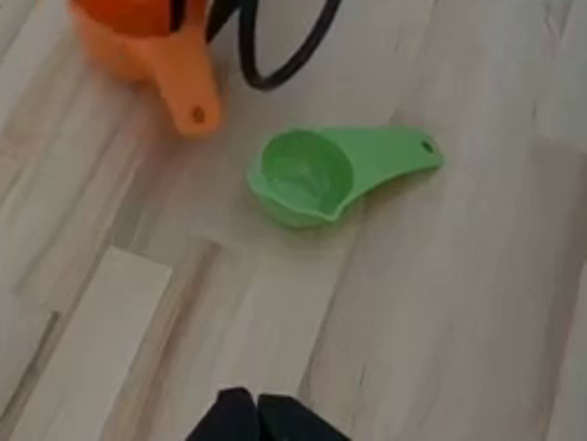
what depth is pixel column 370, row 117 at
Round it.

approx. 51 centimetres

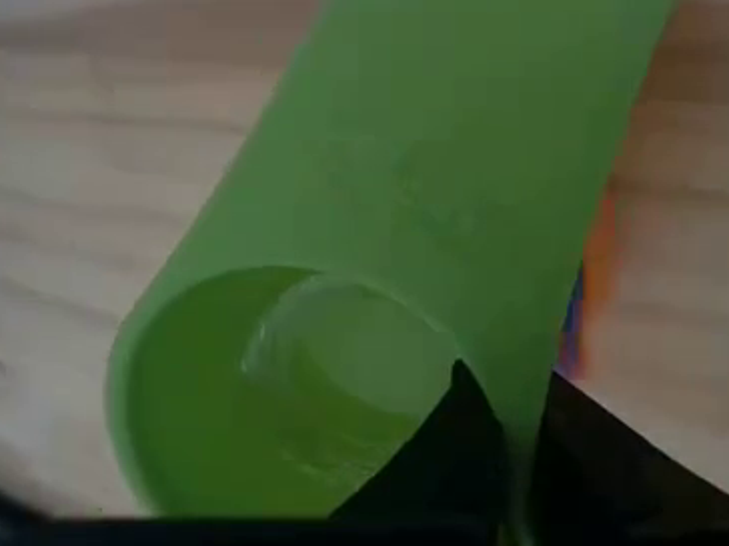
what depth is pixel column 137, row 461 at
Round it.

approx. 11 centimetres

